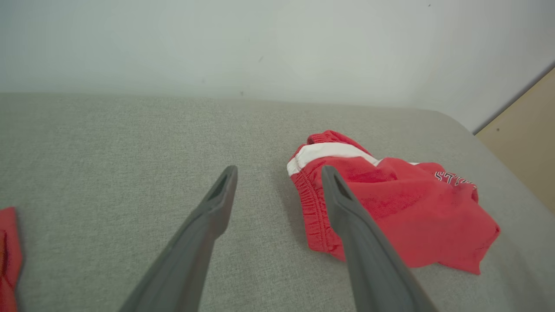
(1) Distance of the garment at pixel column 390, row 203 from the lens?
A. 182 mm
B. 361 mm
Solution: A. 182 mm
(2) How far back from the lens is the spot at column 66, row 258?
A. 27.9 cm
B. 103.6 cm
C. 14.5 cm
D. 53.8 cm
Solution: C. 14.5 cm
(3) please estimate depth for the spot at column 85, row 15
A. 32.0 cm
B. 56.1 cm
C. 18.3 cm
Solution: A. 32.0 cm
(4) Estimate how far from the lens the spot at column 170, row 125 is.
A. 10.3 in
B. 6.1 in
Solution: A. 10.3 in
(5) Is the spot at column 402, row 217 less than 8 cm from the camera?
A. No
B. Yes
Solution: A. No
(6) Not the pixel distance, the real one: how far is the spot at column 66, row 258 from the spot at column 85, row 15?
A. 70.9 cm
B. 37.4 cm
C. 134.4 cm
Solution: B. 37.4 cm
